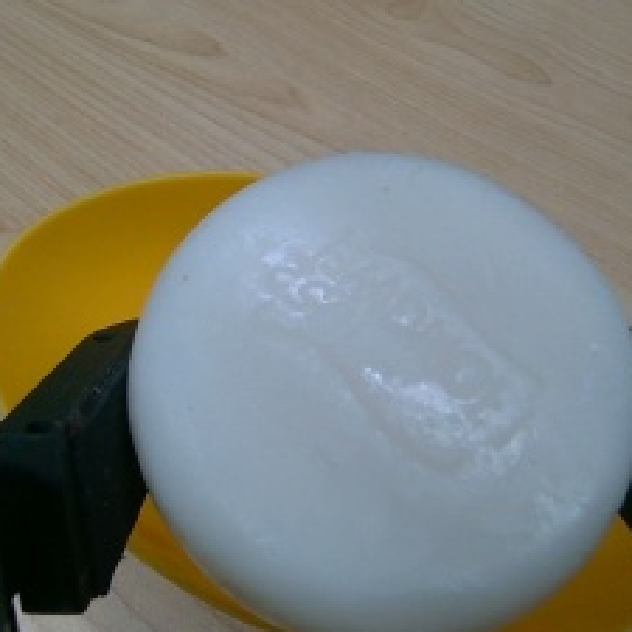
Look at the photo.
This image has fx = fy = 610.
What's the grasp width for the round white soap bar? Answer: approximately 5.7 cm
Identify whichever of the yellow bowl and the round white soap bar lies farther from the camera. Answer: the yellow bowl
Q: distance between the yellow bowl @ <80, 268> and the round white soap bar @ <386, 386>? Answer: approximately 8.0 cm
